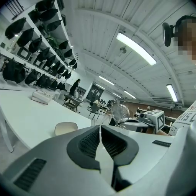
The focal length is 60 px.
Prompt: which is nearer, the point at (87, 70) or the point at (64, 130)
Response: That would be the point at (64, 130).

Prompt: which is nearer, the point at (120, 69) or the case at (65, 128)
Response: That would be the case at (65, 128).

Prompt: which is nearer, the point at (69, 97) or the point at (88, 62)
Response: That would be the point at (69, 97).

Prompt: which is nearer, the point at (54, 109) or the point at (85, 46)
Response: That would be the point at (54, 109).

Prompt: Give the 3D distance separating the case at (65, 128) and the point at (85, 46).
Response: Somewhere around 3.15 m.

